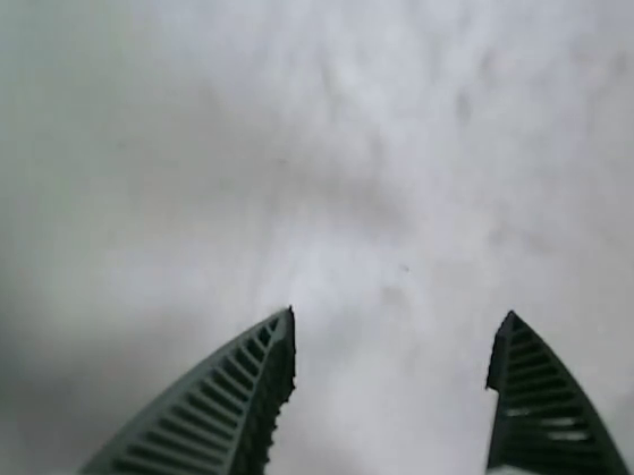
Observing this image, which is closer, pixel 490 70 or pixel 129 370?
pixel 490 70

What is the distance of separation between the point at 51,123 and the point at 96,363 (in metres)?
0.077

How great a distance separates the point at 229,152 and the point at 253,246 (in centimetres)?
3.0

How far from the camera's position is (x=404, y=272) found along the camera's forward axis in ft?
0.517

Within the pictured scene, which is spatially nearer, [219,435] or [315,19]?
[219,435]

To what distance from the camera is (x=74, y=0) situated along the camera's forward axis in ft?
0.488

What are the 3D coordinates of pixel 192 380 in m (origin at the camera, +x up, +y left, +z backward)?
(-0.027, 0.023, -0.098)

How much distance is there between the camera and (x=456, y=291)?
158 millimetres

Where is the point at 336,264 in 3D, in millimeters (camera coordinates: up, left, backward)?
(-8, -6, -159)

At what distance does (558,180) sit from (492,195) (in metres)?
0.019

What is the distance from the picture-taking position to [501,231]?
153mm

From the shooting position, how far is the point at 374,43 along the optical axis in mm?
145

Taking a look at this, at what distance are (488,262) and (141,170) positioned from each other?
0.359ft

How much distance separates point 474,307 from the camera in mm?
158

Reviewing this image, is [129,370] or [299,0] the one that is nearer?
[299,0]

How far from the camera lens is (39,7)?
0.150 meters

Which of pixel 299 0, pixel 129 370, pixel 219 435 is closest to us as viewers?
pixel 219 435

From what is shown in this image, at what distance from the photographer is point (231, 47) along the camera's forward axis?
14.8cm

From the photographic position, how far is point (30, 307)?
0.551 feet

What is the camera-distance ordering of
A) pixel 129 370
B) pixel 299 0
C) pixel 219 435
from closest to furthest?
pixel 219 435 → pixel 299 0 → pixel 129 370

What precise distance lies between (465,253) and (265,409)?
0.272 feet

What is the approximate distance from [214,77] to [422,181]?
6.8cm

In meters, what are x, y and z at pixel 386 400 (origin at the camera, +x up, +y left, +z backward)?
(-0.053, -0.022, -0.166)
